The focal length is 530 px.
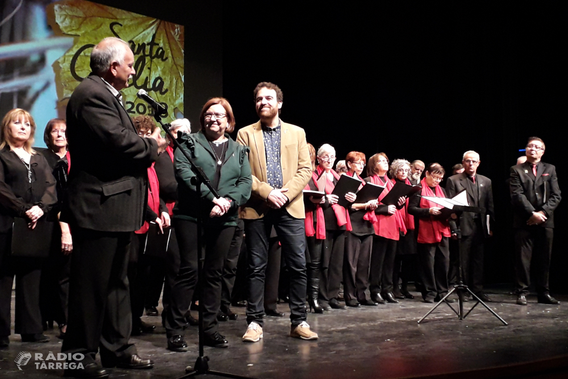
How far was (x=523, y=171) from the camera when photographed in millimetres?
5543

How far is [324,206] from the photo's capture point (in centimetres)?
485

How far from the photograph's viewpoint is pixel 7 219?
3.32 m

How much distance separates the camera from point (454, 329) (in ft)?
12.5

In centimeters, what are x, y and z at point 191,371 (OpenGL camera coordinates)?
(-43, -86, -247)

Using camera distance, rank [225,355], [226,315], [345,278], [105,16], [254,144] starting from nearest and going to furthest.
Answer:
[225,355]
[254,144]
[226,315]
[345,278]
[105,16]

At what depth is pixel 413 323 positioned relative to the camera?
406 centimetres

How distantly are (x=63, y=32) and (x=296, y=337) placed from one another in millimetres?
4313

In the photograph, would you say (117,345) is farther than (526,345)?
No

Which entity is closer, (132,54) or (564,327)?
(132,54)

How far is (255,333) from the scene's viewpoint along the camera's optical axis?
3320 mm

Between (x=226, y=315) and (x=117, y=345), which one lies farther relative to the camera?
(x=226, y=315)

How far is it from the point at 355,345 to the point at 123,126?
1871 mm

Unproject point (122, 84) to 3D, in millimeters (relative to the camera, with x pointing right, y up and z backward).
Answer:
(-789, 513, -2564)

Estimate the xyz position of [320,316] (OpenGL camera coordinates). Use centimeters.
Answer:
(31, -106, -438)

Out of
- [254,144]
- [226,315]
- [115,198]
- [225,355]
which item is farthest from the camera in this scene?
[226,315]

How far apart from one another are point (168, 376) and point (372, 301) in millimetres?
3129

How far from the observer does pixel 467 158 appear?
5695mm

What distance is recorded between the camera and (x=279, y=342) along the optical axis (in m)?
3.28

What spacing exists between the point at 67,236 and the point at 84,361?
1.45m

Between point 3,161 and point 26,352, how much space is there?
47.2 inches

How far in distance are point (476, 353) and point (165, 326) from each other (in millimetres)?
2086

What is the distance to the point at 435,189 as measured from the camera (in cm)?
590
